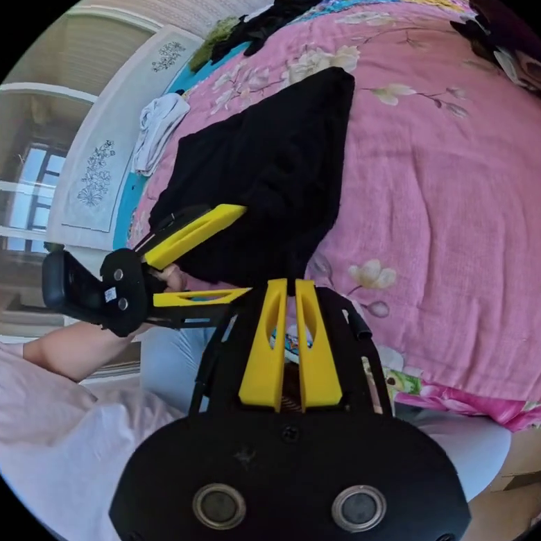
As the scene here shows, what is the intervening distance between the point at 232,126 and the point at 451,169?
0.981 feet

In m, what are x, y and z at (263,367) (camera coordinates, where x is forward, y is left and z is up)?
(0.067, 0.003, -0.036)

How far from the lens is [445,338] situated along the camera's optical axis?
3.87 inches

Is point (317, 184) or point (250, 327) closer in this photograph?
point (250, 327)

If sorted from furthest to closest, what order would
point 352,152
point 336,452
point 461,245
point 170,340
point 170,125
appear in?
point 170,125 > point 170,340 > point 352,152 > point 461,245 > point 336,452

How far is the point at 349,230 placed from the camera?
0.494 ft

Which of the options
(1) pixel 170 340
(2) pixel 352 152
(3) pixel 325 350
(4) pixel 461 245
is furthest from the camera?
(1) pixel 170 340

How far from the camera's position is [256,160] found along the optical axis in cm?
21.9

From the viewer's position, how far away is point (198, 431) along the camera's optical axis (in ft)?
0.139

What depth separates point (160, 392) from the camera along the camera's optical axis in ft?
0.891

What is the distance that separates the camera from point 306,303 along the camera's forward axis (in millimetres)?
100

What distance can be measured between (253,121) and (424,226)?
24.4cm

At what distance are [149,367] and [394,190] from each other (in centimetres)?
46.2

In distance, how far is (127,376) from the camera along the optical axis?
1.072 m

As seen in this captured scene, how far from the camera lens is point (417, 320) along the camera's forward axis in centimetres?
11.3

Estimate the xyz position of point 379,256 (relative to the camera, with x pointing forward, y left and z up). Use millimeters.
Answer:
(134, -83, 11)

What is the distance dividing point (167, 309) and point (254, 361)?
101 mm

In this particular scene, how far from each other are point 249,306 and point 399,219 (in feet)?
0.416

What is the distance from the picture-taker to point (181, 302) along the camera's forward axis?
0.456 ft

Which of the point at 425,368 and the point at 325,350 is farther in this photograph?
the point at 425,368

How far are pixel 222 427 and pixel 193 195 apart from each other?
12.40 inches

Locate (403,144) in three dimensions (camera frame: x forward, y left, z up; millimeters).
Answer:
(120, -108, 109)

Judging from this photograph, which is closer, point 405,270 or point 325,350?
point 325,350
